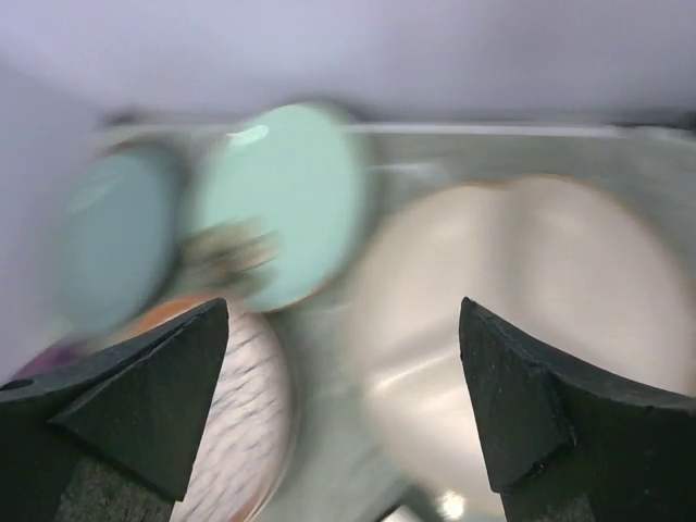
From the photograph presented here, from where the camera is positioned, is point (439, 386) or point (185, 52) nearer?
point (439, 386)

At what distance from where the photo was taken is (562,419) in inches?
2.89

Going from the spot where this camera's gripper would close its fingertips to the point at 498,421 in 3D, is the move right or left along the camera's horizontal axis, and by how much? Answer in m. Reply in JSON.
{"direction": "right", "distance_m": 0.041}

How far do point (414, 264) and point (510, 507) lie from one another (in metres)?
0.26

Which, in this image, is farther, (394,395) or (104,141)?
(104,141)

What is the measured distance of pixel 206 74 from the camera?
1.459 feet

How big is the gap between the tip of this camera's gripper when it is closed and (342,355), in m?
0.23

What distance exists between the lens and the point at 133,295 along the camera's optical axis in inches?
18.39

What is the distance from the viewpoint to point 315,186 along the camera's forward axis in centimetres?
40.2

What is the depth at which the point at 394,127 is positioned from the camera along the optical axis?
39.5 cm

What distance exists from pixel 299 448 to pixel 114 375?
1.028 ft

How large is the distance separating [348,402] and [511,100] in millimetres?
279

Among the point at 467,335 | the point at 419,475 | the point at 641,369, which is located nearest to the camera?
the point at 467,335

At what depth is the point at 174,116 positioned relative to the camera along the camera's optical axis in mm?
580

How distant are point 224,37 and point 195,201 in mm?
178

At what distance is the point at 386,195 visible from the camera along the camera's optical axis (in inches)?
14.88

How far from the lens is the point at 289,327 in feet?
1.29

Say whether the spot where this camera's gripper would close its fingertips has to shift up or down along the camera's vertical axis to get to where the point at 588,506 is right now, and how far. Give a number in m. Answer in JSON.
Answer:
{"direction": "down", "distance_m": 0.022}

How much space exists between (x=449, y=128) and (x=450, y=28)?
0.10 m

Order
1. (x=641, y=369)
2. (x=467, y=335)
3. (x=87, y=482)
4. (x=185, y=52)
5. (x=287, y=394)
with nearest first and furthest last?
(x=87, y=482) → (x=467, y=335) → (x=641, y=369) → (x=287, y=394) → (x=185, y=52)

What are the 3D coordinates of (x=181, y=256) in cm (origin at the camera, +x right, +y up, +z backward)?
(-18.5, 0.3, -44.9)

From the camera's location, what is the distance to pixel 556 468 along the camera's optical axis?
7.6 cm

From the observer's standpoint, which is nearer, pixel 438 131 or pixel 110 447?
pixel 110 447

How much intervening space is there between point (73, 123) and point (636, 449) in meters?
0.68

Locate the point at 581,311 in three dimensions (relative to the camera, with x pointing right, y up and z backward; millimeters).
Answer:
(154, -36, -291)

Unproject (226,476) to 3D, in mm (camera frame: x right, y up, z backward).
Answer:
(-112, -188, -367)

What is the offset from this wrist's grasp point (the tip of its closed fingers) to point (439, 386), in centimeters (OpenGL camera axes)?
(6.8, -7.8, -17.3)
